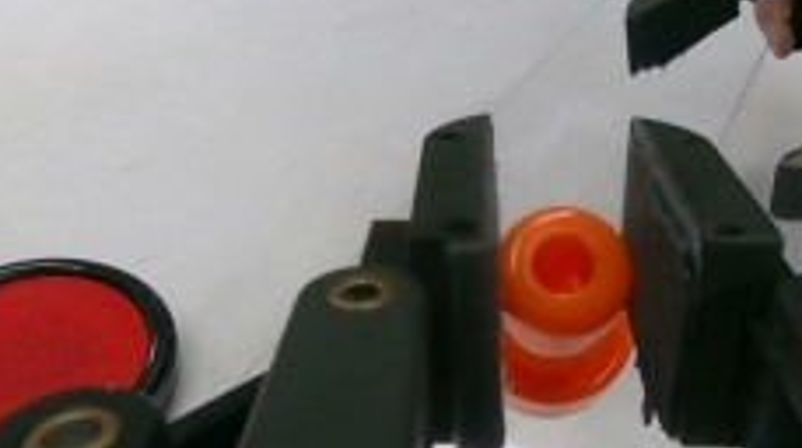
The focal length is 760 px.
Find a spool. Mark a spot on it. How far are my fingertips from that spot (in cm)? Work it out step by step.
Where the fingertips would meet: pixel (541, 222), depth ≈ 10.8 cm
Spool: pixel (562, 253), depth ≈ 10.6 cm
Ahead = object depth − fingertip depth = 10.6 − 10.8 = -0.2 cm
Right of the fingertips ≈ 0.3 cm
Down from the fingertips ≈ 0.4 cm
Straight-line distance = √(ahead² + right² + down²) = √((-0.2)² + 0.3² + 0.4²) = 0.5 cm
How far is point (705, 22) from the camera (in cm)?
23.0
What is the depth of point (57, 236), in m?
0.239
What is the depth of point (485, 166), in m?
0.098
